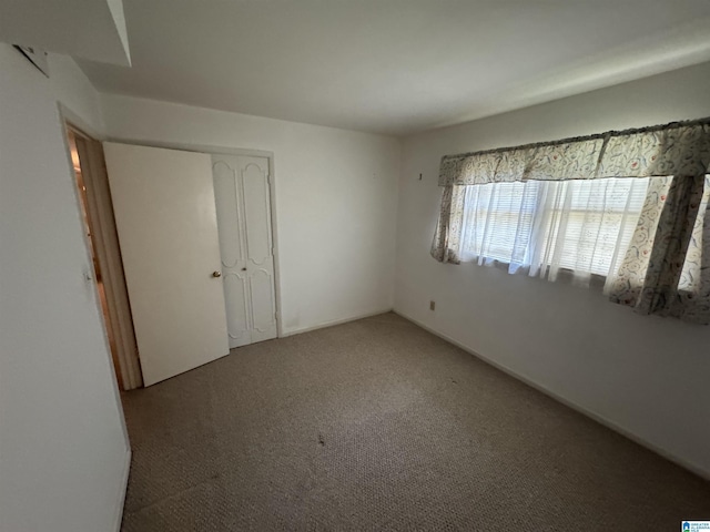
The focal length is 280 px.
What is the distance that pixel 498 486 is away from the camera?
156 centimetres

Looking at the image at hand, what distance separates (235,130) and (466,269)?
256 cm

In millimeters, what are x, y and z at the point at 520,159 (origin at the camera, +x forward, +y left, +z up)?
(2221, -1301, 840)

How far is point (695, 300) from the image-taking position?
1557 mm

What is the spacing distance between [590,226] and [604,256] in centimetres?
22

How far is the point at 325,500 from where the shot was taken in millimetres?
1465

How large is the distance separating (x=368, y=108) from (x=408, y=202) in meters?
1.36

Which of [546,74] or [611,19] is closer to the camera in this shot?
[611,19]

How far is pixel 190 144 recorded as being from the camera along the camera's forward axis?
2408 millimetres

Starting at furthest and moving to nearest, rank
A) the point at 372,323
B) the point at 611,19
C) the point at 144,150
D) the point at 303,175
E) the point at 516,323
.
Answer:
1. the point at 372,323
2. the point at 303,175
3. the point at 516,323
4. the point at 144,150
5. the point at 611,19

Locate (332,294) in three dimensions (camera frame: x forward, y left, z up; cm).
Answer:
(347, 28, -35)

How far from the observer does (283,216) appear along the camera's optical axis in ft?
9.63

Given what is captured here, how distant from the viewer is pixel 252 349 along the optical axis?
9.61 feet

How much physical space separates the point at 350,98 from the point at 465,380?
2.50m

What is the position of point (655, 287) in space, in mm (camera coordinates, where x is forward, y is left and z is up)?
(1656, -1756, -127)

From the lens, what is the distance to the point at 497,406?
7.14ft

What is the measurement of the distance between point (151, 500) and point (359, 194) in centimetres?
300

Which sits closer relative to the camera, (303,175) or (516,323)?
(516,323)

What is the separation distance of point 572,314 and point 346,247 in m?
2.24

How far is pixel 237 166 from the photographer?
8.62 ft

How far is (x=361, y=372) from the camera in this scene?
8.42ft

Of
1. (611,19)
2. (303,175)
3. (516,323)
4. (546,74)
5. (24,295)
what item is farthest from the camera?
(303,175)
